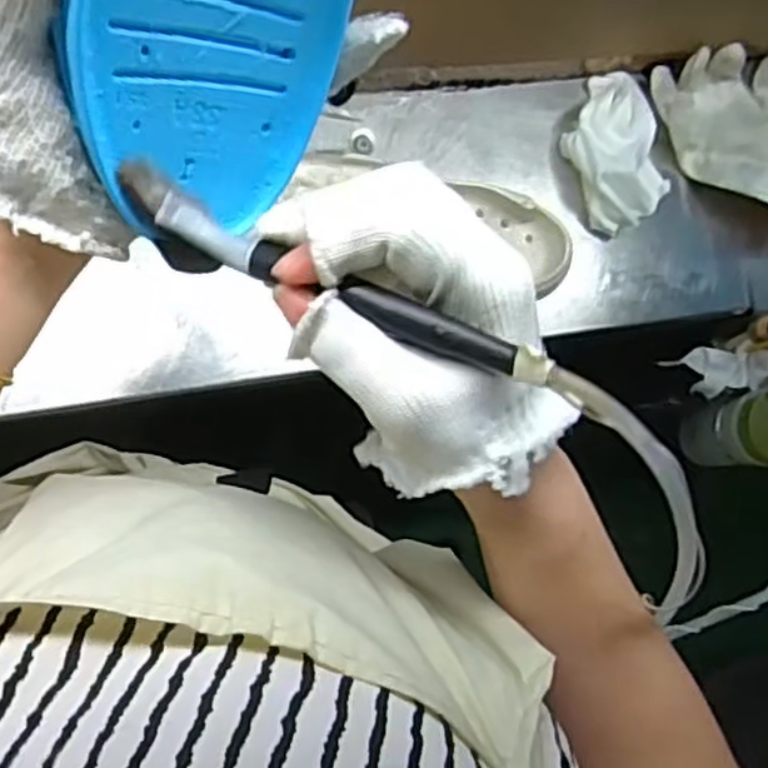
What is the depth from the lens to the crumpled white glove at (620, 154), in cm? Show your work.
Edges: (589, 78), (644, 220)
True size parallel to the image plane ≈ 12.8 cm
Size in pixels = sqrt((644 - 589)^2 + (220 - 78)^2) = 152 px
Focal length ≈ 860 px
Depth = focal length * true size / size in pixels = 860 * 12.8 / 152 = 72.4 cm
